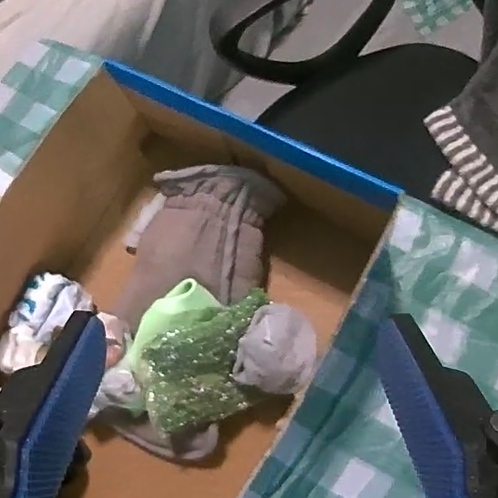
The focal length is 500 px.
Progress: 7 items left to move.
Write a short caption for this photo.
Gripper over a cardboard box of clothes
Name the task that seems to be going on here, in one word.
Sorting
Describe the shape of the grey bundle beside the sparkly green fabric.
The grey bundle is roughly round, like a ball.
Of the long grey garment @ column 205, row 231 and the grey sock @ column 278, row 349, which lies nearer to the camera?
grey sock
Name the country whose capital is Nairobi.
Kenya
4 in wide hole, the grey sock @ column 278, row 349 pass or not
Yes
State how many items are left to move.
There are 7 items left to move.
